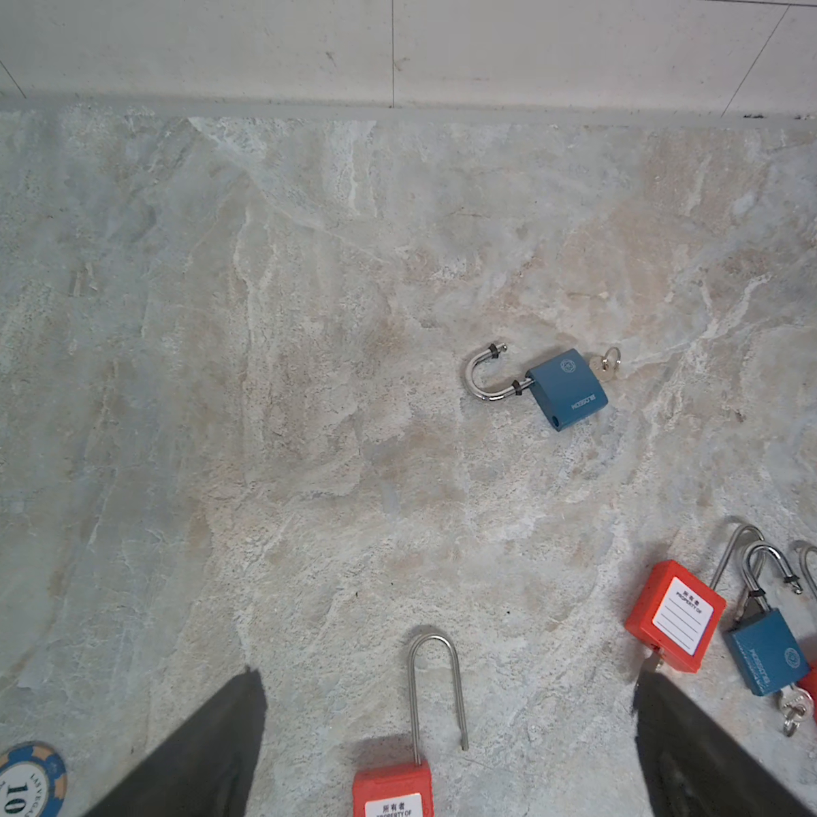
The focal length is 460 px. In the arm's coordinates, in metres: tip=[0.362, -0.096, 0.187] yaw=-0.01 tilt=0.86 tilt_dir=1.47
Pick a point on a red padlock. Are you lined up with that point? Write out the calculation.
Red padlock: pixel (395, 790)
Going straight down, the gripper lands at: (410, 659)
Gap right in the picture ≈ -0.006 m
Gap up in the picture ≈ -0.054 m
Picture right, in the arm's axes = (cos(yaw), sin(yaw)) = (cos(-0.01), sin(-0.01)) = (1.000, -0.010)
Picture up, in the arm's axes = (-sin(yaw), cos(yaw)) = (0.010, 1.000)
Move = gap right · picture right + gap up · picture up = -0.006 · (1.000, -0.010) + (-0.054) · (0.010, 1.000) = (-0.007, -0.054) m
Goal = tip + move = (0.362, -0.096) + (-0.007, -0.054) = (0.355, -0.150) m
Length of the move = √((-0.007)² + (-0.054)²) = 0.054 m
Lined up (within 0.02 m)? 0.054 ≥ 0.02, so no
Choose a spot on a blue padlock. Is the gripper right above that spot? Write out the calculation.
Blue padlock: pixel (563, 384)
Going straight down, the gripper lands at: (410, 659)
Gap right in the picture ≈ 0.099 m
Gap up in the picture ≈ 0.157 m
Picture right, in the arm's axes = (cos(yaw), sin(yaw)) = (cos(-0.01), sin(-0.01)) = (1.000, -0.010)
Picture up, in the arm's axes = (-sin(yaw), cos(yaw)) = (0.010, 1.000)
Move = gap right · picture right + gap up · picture up = 0.099 · (1.000, -0.010) + 0.157 · (0.010, 1.000) = (0.101, 0.156) m
Goal = tip + move = (0.362, -0.096) + (0.101, 0.156) = (0.463, 0.060) m
Length of the move = √(0.101² + 0.156²) = 0.186 m
Lined up (within 0.02 m)? 0.186 ≥ 0.02, so no
